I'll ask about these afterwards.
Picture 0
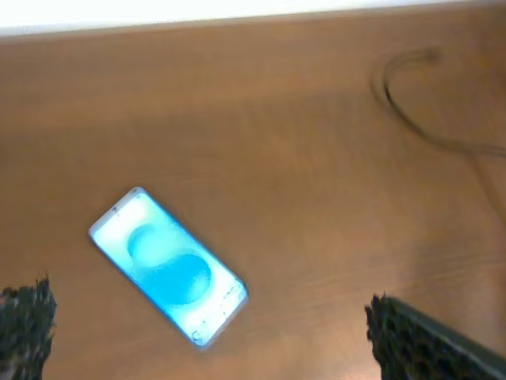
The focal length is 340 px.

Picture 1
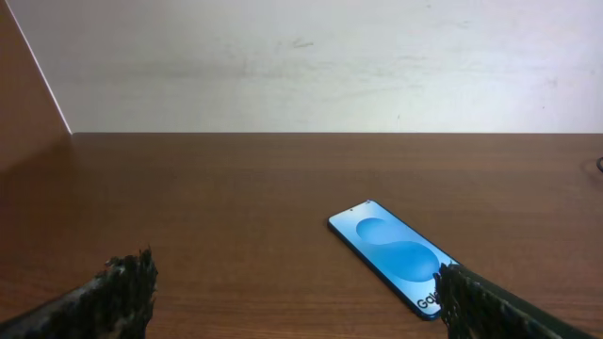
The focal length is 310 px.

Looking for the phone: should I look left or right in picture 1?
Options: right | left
right
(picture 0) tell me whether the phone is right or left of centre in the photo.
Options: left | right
left
